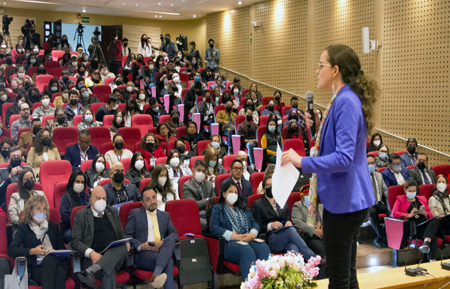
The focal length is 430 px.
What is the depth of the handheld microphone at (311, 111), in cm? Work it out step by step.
Opposite edges: (309, 90), (312, 139)
True size parallel to the image plane: about 20.9 cm
Size in the image = sqrt((312 - 309)^2 + (139 - 90)^2) = 49 px
Distance from the camera = focal length * true size / size in the image = 430 * 20.9 / 49 = 183.4 cm
